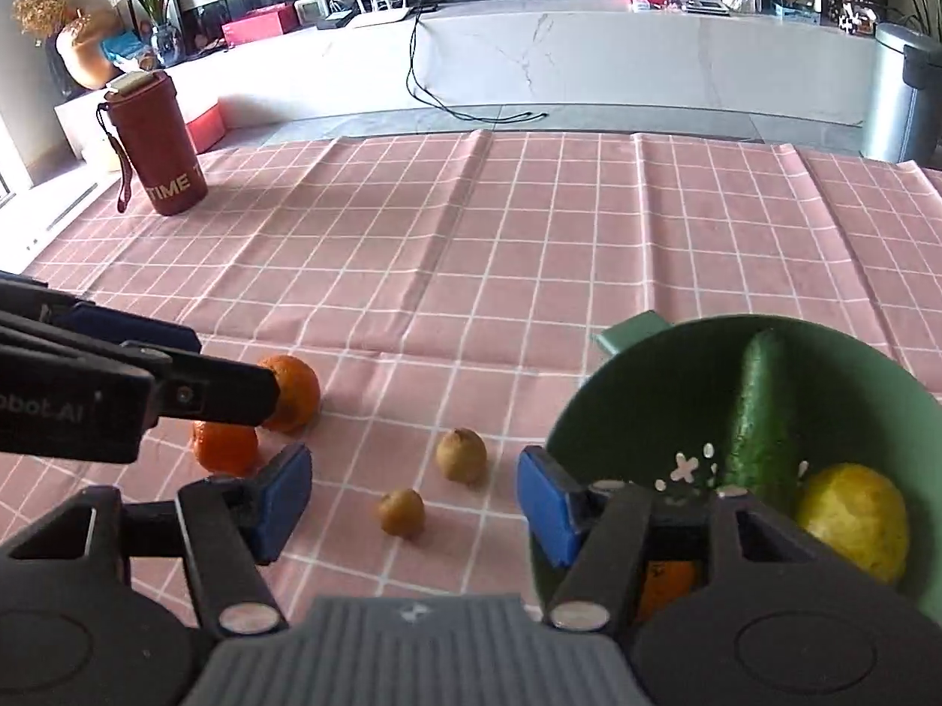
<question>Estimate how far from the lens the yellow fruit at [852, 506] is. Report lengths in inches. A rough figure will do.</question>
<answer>Approximately 6 inches</answer>
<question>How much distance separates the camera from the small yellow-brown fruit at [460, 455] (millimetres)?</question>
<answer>Approximately 273 millimetres</answer>
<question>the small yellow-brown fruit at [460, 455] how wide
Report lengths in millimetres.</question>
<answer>Approximately 26 millimetres</answer>
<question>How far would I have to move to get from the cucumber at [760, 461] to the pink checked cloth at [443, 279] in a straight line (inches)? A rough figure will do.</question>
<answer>Approximately 11 inches</answer>
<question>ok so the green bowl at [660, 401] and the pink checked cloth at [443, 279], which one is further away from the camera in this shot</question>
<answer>The pink checked cloth</answer>
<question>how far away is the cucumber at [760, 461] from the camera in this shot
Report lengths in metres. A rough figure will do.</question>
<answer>Approximately 0.19 metres</answer>
